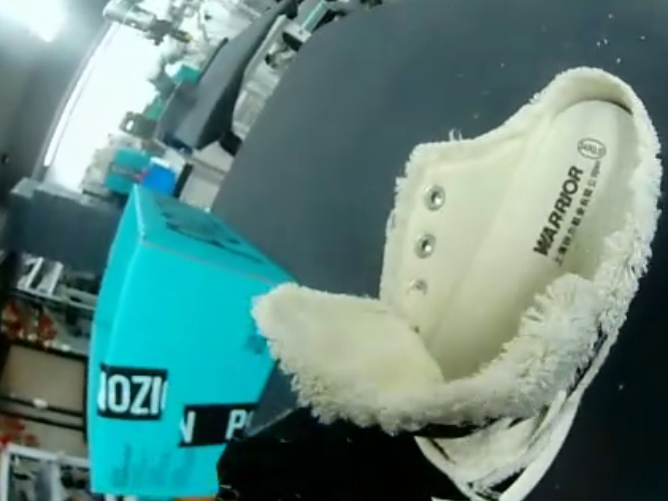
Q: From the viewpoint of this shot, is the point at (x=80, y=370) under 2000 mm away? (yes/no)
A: no
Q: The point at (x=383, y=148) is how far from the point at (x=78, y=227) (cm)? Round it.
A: 157
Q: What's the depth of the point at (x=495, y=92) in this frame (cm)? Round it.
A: 22
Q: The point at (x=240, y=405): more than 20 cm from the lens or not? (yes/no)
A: yes
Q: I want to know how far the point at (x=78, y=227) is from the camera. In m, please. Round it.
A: 1.25
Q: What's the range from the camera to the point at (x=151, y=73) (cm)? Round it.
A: 137
